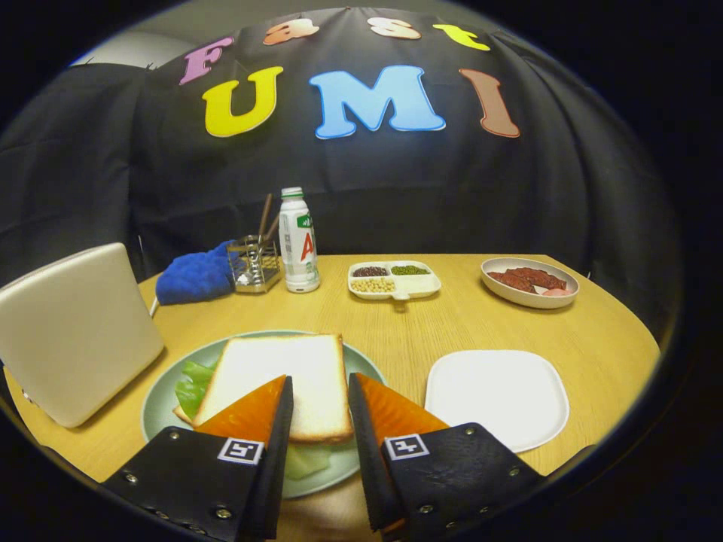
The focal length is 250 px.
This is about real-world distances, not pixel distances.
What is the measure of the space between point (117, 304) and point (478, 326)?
1.431 ft

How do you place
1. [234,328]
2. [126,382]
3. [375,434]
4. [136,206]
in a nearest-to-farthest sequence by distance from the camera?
[375,434]
[126,382]
[234,328]
[136,206]

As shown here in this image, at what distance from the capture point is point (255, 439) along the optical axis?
66mm

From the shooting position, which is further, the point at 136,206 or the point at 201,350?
the point at 136,206

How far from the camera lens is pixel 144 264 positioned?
768mm

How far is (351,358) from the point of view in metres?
0.212

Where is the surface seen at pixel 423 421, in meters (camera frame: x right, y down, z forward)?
(0.030, 0.071, 0.084)

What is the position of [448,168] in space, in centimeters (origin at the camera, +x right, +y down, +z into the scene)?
(24.2, -31.1, 57.7)

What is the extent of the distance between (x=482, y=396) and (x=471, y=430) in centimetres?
14.4

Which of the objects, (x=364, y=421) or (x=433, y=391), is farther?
(x=433, y=391)

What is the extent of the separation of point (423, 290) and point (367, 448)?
0.348 m

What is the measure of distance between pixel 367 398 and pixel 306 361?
69mm

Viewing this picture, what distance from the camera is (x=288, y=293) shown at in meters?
0.436

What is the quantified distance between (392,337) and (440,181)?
50.5cm

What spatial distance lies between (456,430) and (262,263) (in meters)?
0.452

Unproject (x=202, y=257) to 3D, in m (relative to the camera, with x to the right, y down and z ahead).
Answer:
(-0.322, -0.037, 0.431)

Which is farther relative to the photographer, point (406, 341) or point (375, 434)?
point (406, 341)

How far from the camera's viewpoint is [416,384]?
0.685 ft

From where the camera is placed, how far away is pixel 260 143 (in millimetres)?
593

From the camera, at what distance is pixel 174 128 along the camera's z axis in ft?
1.834

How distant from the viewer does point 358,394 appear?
0.112 m

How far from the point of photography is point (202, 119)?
55.6 centimetres

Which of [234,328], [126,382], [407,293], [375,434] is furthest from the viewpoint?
[407,293]
